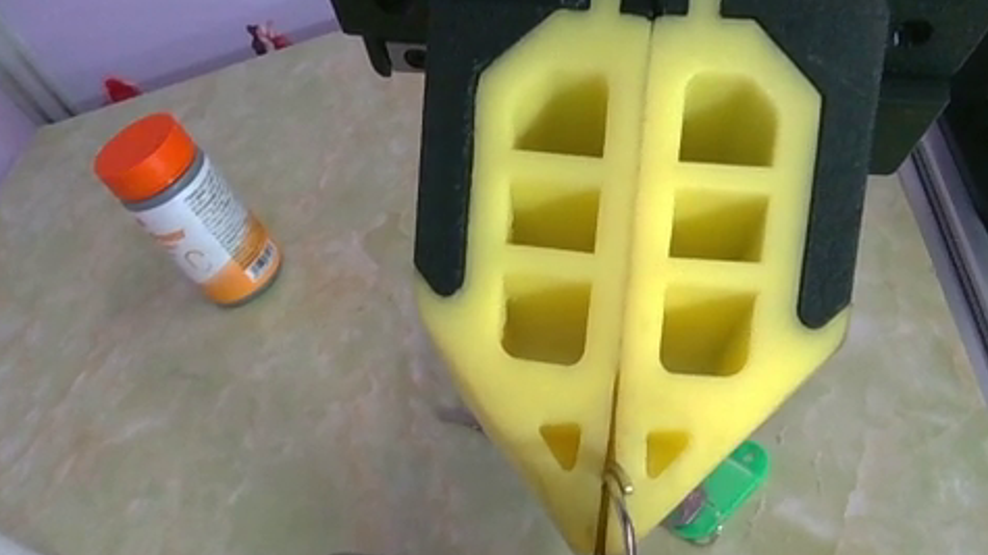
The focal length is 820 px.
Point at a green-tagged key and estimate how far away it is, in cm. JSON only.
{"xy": [695, 522], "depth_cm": 31.2}
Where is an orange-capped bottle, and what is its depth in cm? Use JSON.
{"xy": [150, 165], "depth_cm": 42.6}
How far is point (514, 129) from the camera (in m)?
0.096
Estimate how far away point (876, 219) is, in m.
0.376
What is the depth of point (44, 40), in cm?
77.2
